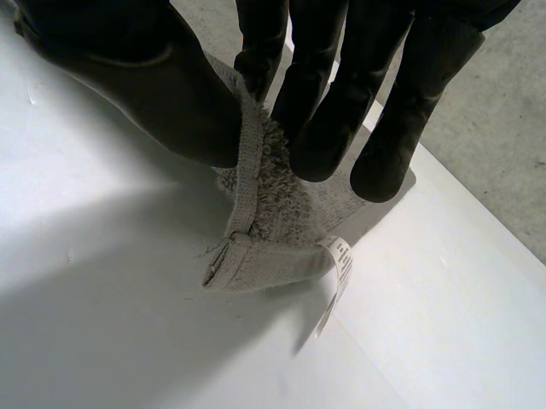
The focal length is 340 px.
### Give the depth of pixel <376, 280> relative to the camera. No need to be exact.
23 centimetres

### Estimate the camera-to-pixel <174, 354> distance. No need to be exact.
12 centimetres

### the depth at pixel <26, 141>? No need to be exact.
14 centimetres

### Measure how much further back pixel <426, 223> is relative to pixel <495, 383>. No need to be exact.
12 centimetres

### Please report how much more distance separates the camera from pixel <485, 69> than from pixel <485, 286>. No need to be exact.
22 centimetres

